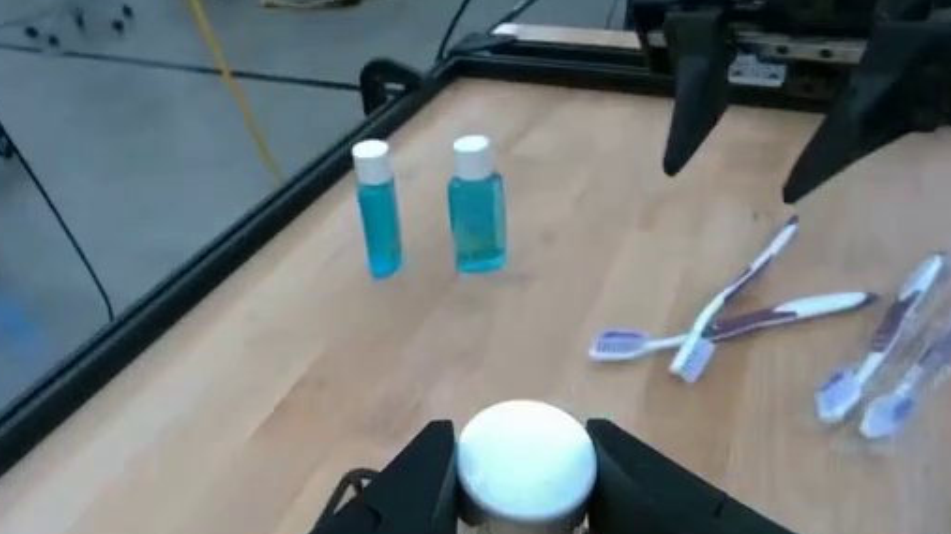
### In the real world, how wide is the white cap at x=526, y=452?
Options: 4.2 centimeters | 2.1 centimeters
2.1 centimeters

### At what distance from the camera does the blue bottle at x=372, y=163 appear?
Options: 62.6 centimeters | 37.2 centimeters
37.2 centimeters

